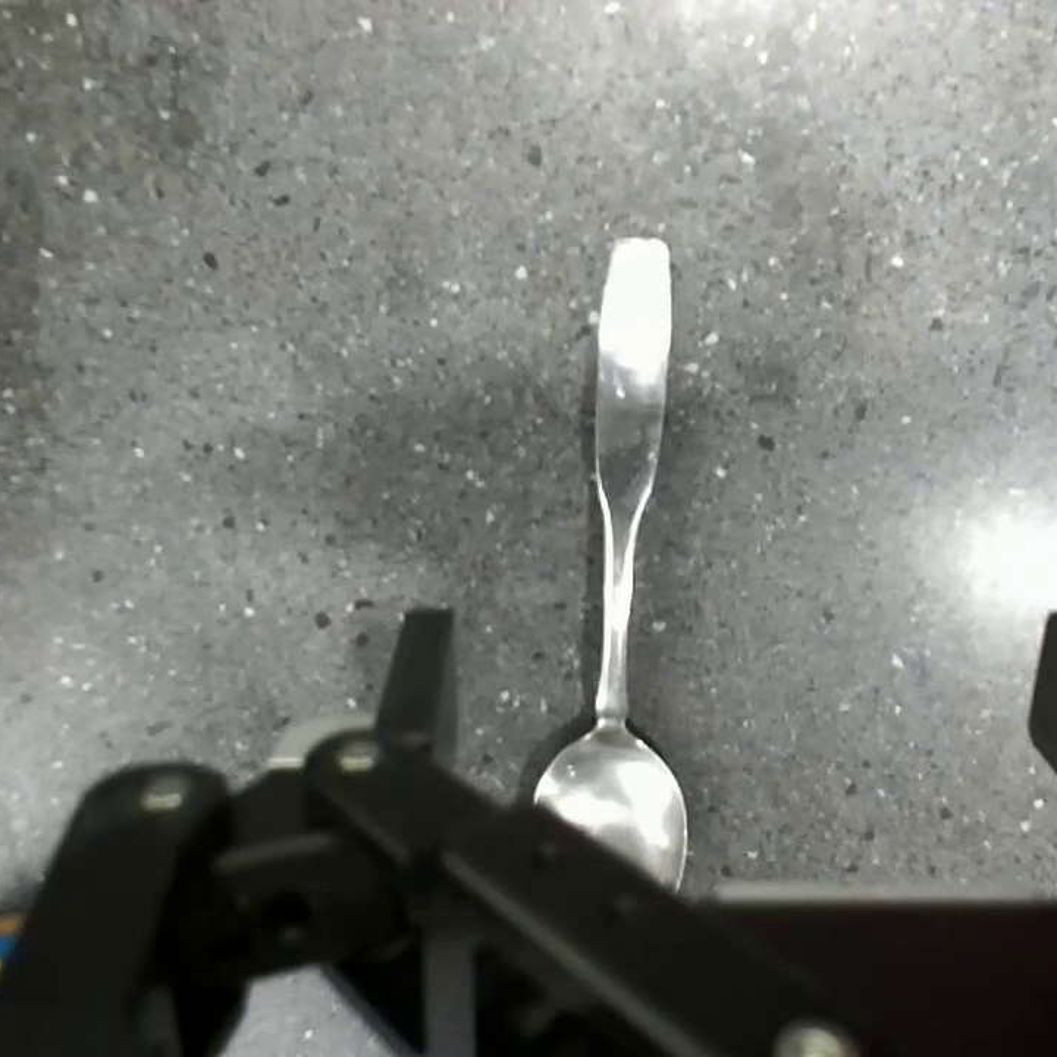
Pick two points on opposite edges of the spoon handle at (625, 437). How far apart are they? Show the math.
Actual size ≈ 11.1 cm
Edges: (602, 724), (641, 240)
Apparent size = sqrt((641 - 602)^2 + (724 - 240)^2) = 486 px
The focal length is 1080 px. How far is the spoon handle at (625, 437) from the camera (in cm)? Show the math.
Depth = focal length * actual size / apparent size = 1080 * 11.1 / 486 = 24.7 cm
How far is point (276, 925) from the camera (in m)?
0.11
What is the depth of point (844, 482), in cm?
24.2
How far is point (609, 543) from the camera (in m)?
0.24
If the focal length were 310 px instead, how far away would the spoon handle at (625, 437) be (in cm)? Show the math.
Depth = focal length * actual size / apparent size = 310 * 11.1 / 486 = 7.1 cm
